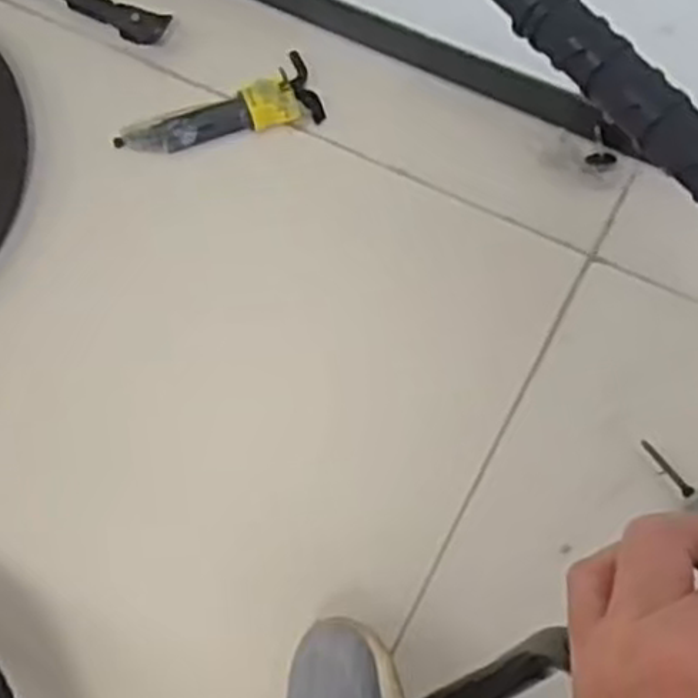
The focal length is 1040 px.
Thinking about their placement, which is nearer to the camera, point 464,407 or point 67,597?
point 67,597

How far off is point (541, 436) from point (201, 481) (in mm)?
303

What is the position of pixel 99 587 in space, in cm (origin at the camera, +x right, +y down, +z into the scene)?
(-19.9, 18.9, 83.5)

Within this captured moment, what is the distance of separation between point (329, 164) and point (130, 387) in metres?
0.311

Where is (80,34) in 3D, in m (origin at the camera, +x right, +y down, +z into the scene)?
(-0.284, -0.333, 1.086)

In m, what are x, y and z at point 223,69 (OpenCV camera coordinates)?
(-0.131, -0.291, 1.071)

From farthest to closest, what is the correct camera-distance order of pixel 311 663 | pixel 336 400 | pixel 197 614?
pixel 336 400 → pixel 197 614 → pixel 311 663

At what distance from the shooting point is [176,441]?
89.1 cm

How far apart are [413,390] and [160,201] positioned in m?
0.313

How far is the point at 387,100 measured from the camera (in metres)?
1.051

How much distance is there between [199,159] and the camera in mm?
1041

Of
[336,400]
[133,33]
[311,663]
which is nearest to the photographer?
[311,663]

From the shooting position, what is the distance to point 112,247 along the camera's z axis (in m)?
0.997

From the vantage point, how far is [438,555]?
89.5cm

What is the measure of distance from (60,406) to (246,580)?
215 millimetres

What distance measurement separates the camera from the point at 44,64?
1.075m

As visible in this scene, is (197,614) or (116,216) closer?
(197,614)

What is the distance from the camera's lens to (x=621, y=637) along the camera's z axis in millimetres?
341

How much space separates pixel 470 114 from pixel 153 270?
34.7 cm

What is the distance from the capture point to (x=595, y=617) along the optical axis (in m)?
0.363

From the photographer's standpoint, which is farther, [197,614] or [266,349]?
[266,349]

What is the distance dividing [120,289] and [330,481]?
0.880ft

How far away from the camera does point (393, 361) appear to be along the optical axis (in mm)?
977
